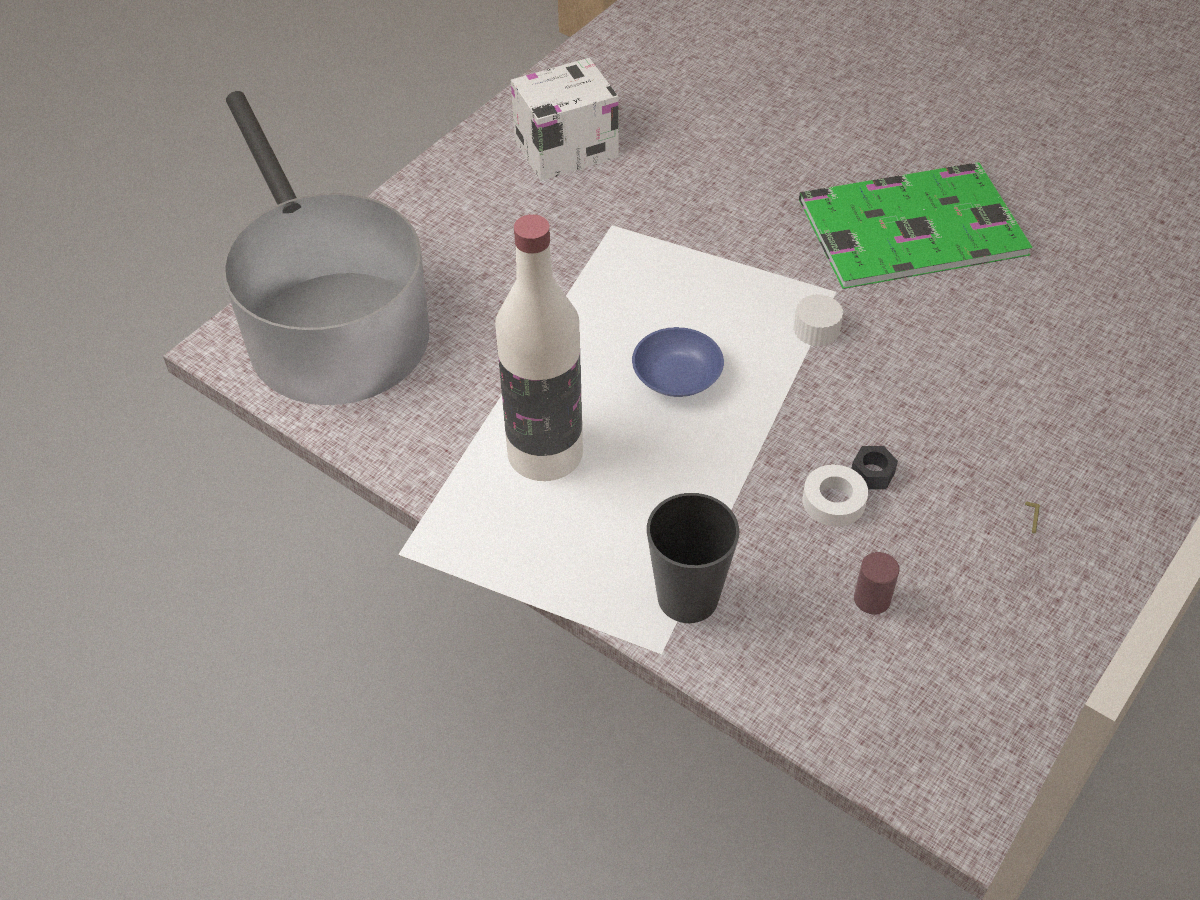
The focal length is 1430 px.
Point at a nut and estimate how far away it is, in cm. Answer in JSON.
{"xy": [879, 460], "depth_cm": 141.0}
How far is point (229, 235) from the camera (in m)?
2.798
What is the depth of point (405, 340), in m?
1.459
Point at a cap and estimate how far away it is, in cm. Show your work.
Location: (818, 320)
Opposite edges: (813, 345), (822, 295)
Apparent span = √((822 - 813)² + (345 - 295)²) = 51 px
Real span ≈ 5.6 cm
Distance = focal length × real span / apparent span = 1430 × 5.6 / 51 = 157.0 cm
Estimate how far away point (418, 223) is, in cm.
164.6
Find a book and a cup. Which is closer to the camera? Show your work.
Book: pixel (913, 225), depth ≈ 161.9 cm
Cup: pixel (691, 542), depth ≈ 130.4 cm
Comparison: 130.4 < 161.9
Answer: cup
